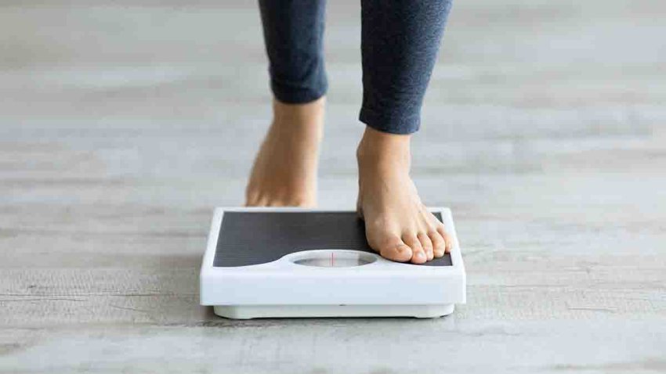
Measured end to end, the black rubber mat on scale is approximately 0.25 m.
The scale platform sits 1.67 m from the camera.
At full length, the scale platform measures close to 0.26 m.
